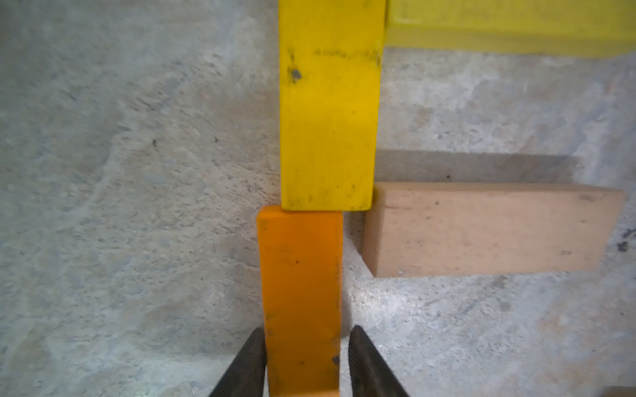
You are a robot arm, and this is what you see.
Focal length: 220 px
**Question:** How much should the claw move across and up or down to aim at the top yellow bar near column 330, row 32? A rough figure will do. Tell me briefly.
**Answer:** Approximately 1 cm to the right and 10 cm up.

